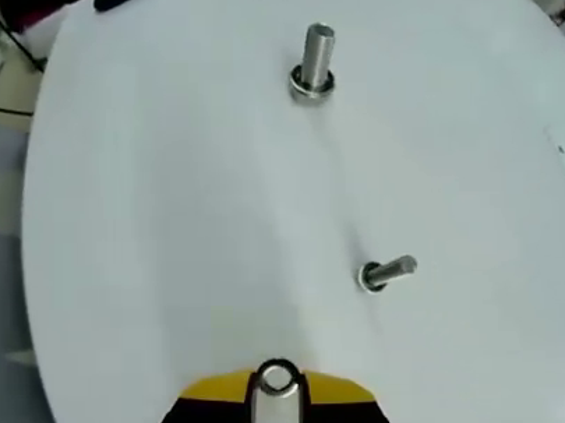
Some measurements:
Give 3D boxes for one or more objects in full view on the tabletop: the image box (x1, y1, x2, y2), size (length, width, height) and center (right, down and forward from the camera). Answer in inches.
silver metal bolt: [357, 255, 417, 293]; [0.7, 0.4, 2.4]; [2.2, 1.3, 6.1] in
silver metal bolt: [290, 22, 335, 103]; [1.3, 1.0, 2.6]; [1.0, -4.1, 7.8] in

